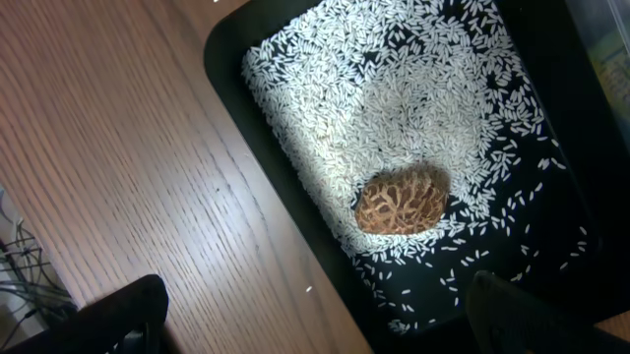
Say the move that gets the fingers lined up with the black rectangular tray seen at column 589, row 291. Roughly is fine.
=> Right by 8 inches; down by 4 inches
Quick check: fingertips to the black rectangular tray seen at column 589, row 291, along the approach axis, how far? Roughly is fine.
=> 4 inches
